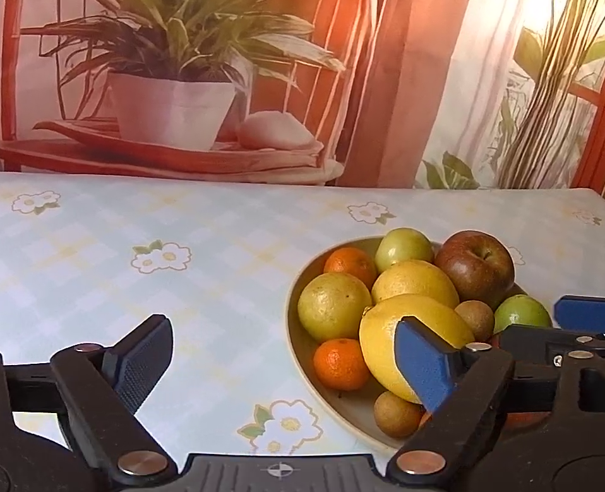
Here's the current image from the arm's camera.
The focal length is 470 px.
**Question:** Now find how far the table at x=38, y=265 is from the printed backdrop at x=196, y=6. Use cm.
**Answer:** 29.4 centimetres

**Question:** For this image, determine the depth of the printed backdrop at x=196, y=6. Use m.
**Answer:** 0.424 metres

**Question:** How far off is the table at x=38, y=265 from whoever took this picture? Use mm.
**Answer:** 310 millimetres

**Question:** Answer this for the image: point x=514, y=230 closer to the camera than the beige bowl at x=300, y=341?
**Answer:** no

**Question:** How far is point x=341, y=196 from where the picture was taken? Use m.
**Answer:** 0.463 metres

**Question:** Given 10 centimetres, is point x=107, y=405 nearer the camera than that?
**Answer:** yes

